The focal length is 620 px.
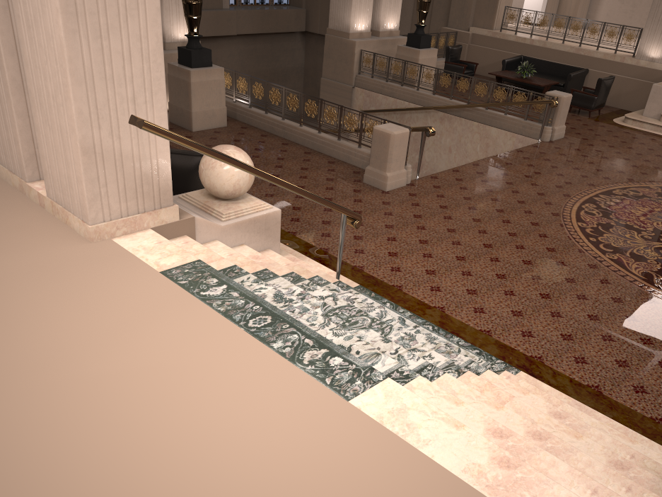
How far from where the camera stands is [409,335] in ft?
15.6

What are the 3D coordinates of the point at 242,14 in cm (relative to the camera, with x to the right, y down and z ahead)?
(-271, -714, 2038)

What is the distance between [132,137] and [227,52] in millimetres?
17489

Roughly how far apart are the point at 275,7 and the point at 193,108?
12429 mm

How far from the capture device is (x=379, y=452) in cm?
286

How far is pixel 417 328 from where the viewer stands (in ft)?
16.9

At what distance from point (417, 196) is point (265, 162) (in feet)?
7.88

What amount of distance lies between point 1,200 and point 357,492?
4.06m

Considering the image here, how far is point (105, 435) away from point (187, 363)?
0.66 metres

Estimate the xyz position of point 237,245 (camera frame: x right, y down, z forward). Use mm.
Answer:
(-840, -23, 5653)

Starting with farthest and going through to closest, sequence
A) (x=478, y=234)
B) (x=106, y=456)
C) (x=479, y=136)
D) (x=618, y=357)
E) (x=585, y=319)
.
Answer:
(x=479, y=136)
(x=478, y=234)
(x=585, y=319)
(x=618, y=357)
(x=106, y=456)

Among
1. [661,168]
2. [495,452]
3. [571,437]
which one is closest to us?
[495,452]

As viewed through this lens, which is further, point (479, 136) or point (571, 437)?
point (479, 136)

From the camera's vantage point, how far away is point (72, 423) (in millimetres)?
2902

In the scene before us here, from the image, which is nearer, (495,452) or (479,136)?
(495,452)

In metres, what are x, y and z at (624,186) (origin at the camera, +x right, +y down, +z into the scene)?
(4.66, -0.97, 10.02)

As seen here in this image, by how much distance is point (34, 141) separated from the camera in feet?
17.0

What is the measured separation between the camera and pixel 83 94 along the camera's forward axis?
4262 mm

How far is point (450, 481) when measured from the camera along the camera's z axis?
2730 millimetres

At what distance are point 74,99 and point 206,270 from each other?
137 cm

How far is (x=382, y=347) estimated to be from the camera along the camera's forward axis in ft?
13.6

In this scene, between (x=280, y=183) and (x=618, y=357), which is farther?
(x=618, y=357)

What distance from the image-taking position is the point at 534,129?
39.9 ft
